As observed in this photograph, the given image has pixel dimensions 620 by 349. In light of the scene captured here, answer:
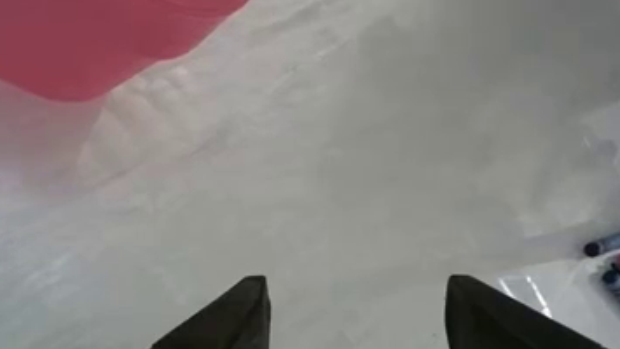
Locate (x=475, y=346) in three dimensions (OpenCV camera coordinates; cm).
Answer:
(2.6, 2.7, 8.9)

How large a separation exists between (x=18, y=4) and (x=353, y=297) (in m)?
0.139

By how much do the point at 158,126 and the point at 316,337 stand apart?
8.6 cm

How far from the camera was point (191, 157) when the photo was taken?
177 millimetres

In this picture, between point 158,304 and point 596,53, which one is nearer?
point 158,304

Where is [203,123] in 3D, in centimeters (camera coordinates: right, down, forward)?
(-3.5, -1.7, 18.5)

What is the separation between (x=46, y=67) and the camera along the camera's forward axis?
0.473 ft

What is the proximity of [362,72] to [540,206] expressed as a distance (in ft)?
0.474

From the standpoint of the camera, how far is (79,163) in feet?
0.514

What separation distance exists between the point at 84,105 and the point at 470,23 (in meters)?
0.226

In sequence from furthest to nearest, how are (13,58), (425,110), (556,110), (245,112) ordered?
(556,110)
(425,110)
(245,112)
(13,58)

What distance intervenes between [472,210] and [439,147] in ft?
0.114

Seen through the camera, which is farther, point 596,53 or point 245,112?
point 596,53

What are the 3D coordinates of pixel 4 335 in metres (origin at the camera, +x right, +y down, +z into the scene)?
(-0.074, 0.039, 0.133)

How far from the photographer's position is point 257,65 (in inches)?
8.07

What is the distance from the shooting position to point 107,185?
159 millimetres

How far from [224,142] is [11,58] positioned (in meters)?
0.067

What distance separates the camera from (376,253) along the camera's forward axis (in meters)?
0.218

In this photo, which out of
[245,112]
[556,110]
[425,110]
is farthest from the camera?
[556,110]

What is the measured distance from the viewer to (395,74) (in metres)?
0.258

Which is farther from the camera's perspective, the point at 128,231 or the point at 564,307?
the point at 564,307

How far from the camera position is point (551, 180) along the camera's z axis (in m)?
0.335

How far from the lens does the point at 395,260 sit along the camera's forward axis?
0.224m
